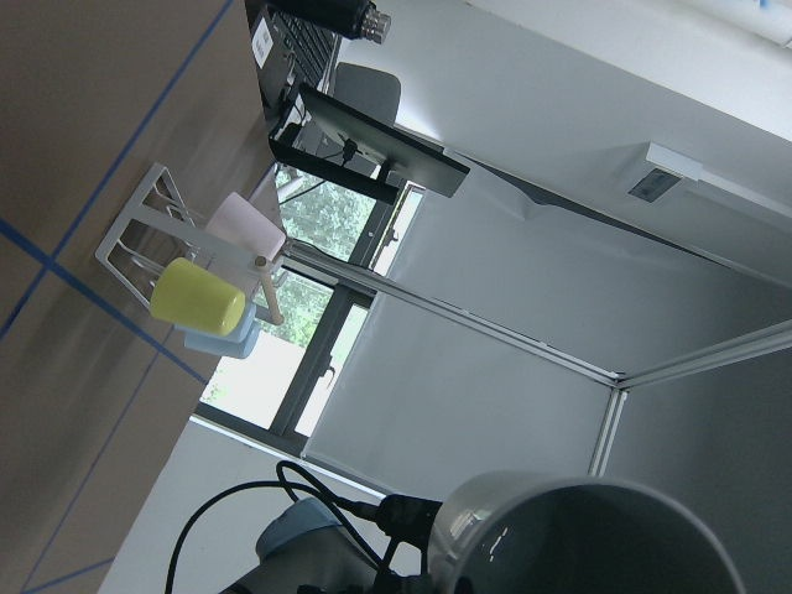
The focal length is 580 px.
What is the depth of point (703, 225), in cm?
282.3
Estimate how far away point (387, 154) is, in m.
1.087
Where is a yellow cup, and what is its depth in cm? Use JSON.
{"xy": [193, 300], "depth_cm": 62.6}
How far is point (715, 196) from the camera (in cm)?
254.2
